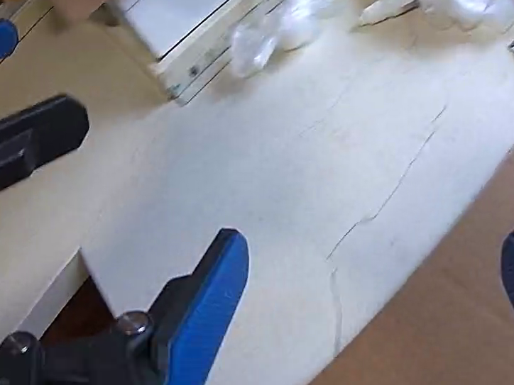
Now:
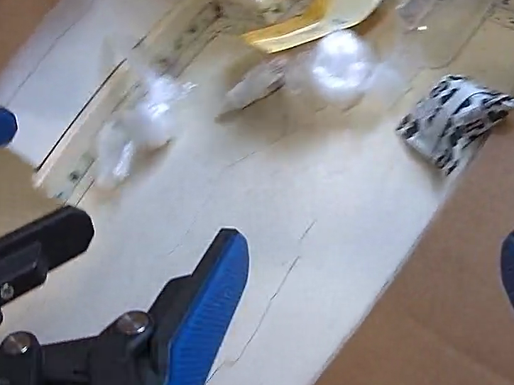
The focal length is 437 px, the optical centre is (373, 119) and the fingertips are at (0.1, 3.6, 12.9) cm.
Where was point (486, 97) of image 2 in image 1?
out of view
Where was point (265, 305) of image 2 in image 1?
[404, 169]
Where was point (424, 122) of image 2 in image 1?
out of view
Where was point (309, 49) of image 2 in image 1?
out of view
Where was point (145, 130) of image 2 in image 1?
[286, 30]
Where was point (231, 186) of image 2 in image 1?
[367, 80]
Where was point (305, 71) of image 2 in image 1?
out of view
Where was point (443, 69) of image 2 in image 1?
out of view
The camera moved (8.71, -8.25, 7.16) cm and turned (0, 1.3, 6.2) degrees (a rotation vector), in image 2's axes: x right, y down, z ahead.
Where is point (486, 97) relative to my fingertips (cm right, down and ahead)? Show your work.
Match in image 1: out of view, so can't triangulate
Estimated depth ≈ 26.7 cm
Right of the camera ≈ 7.1 cm
Down from the camera ≈ -1.4 cm
Offset = (right, down, depth) - fingertips = (7.1, -1.4, 26.7) - (0.1, 3.6, 12.9) = (7.0, -5.0, 13.8) cm
Between the fingers? no
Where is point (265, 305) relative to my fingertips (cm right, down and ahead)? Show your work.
Match in image 1: (404, 169)
Lens distortion: too large to triangulate
Estimated depth ≈ 25.2 cm
Right of the camera ≈ -6.9 cm
Down from the camera ≈ 11.8 cm
Offset = (right, down, depth) - fingertips = (-6.9, 11.8, 25.2) - (0.1, 3.6, 12.9) = (-7.0, 8.2, 12.3) cm
Between the fingers? no
